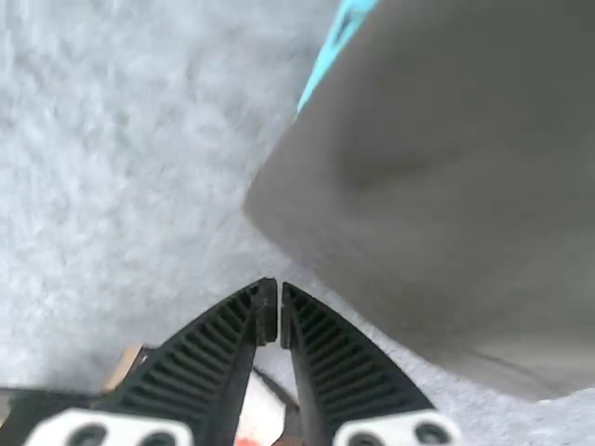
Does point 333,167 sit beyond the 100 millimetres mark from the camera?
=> yes
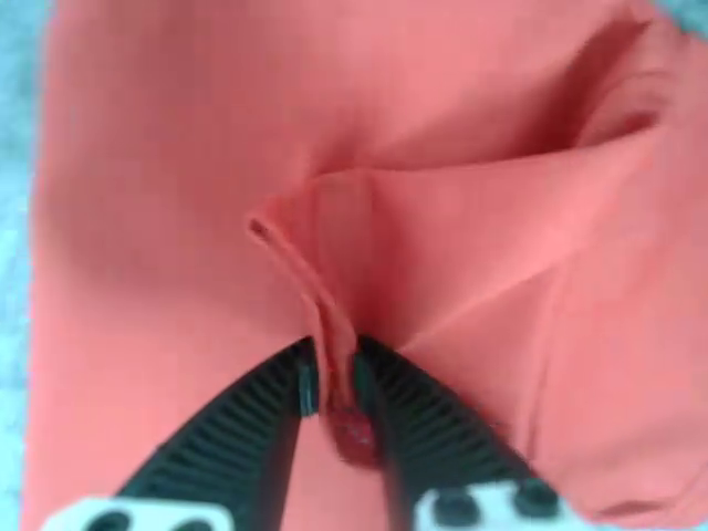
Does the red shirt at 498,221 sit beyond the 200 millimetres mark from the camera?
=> no
